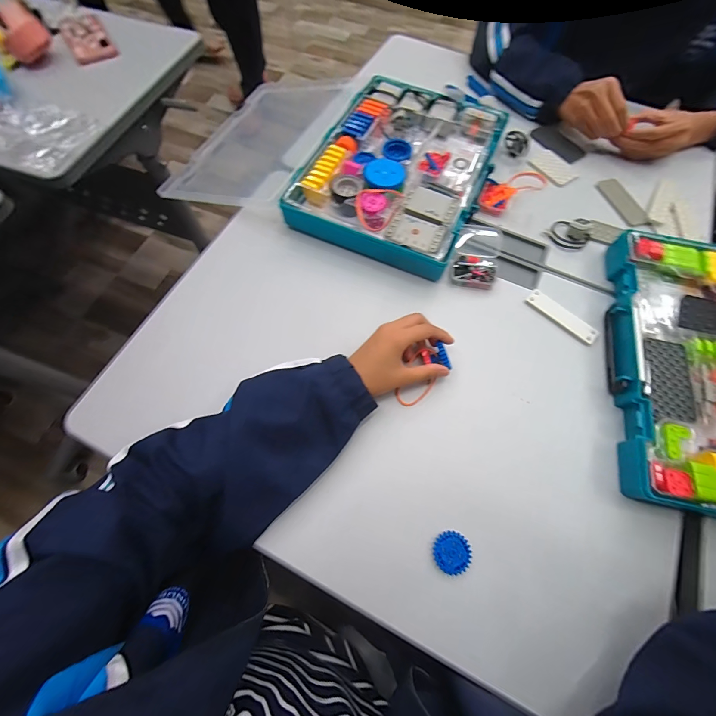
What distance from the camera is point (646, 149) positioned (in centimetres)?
53.9

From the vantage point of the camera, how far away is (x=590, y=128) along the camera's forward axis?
55.2 cm

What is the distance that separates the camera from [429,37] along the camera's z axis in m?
1.860

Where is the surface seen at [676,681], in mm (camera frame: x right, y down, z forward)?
(237, 242, 238)

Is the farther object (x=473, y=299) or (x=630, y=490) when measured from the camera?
(x=473, y=299)

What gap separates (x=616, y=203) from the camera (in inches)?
20.56

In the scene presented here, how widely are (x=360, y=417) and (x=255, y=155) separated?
5.274 ft

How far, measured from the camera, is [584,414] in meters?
0.388

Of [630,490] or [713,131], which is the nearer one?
[630,490]

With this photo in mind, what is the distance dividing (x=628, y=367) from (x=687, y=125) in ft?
1.495

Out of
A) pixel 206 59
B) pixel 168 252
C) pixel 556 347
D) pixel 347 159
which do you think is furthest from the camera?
pixel 206 59

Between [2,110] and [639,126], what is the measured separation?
3.496ft

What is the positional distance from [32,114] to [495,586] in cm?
97.8

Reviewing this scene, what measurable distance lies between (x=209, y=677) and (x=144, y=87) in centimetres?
92.3

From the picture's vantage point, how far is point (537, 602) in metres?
0.318

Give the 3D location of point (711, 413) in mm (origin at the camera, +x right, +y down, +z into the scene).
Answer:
(402, 63, 361)

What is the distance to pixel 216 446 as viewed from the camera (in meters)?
0.314

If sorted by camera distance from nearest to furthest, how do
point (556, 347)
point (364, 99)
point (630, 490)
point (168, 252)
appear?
1. point (630, 490)
2. point (556, 347)
3. point (364, 99)
4. point (168, 252)

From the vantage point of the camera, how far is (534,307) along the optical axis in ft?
1.449

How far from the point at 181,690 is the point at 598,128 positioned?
0.855m

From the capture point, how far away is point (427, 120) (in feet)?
1.824

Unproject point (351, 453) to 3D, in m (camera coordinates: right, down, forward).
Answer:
(-0.007, 0.114, 0.381)
